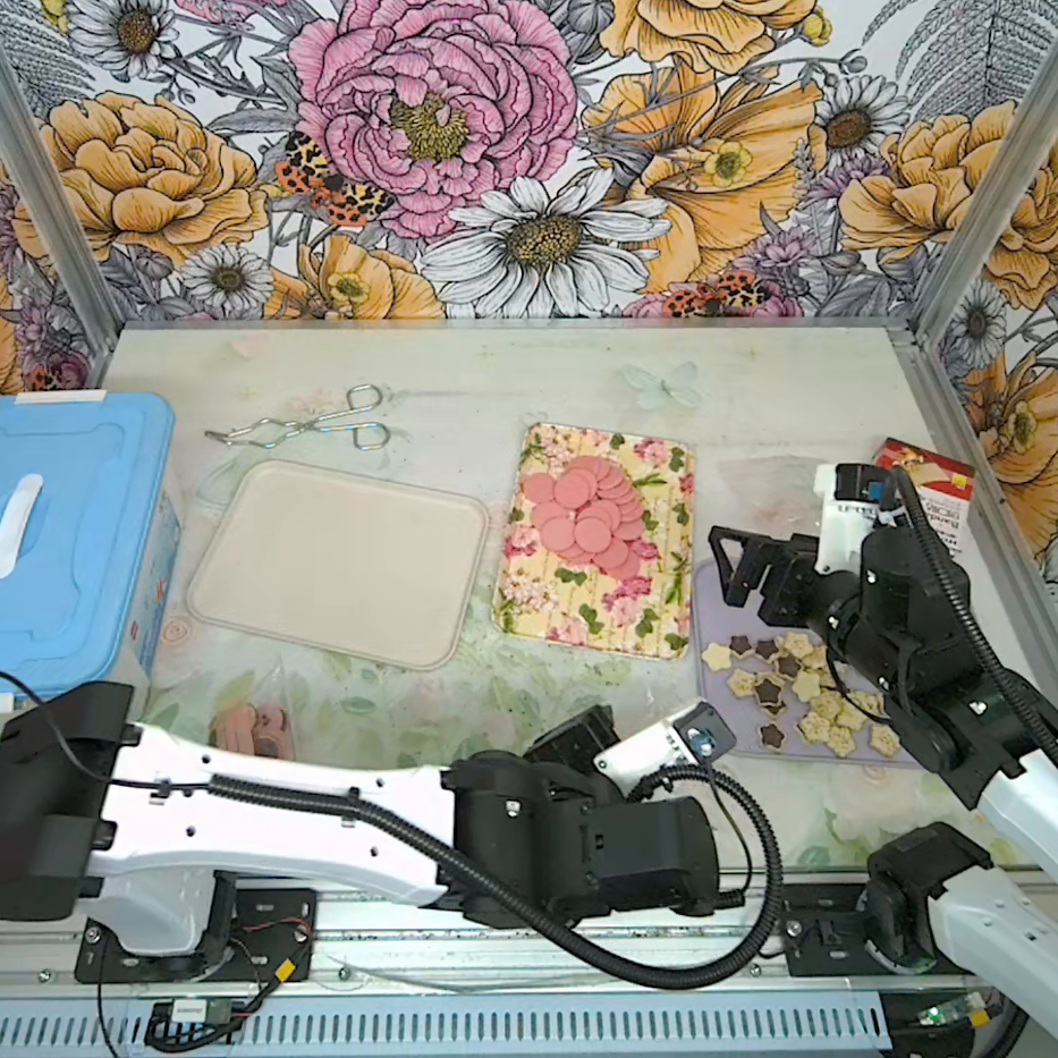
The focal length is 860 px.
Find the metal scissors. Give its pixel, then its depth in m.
(361, 401), 1.156 m
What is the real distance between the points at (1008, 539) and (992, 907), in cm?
57.2
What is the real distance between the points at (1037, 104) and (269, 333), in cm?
101.6
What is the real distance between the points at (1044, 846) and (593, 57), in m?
0.83
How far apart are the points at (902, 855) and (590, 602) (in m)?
0.37
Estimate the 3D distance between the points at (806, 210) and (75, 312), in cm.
100.5
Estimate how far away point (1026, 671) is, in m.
0.91
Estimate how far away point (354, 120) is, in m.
1.04
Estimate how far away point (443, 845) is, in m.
0.46
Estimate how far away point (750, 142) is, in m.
1.06
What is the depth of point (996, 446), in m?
1.14
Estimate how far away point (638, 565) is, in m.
0.99
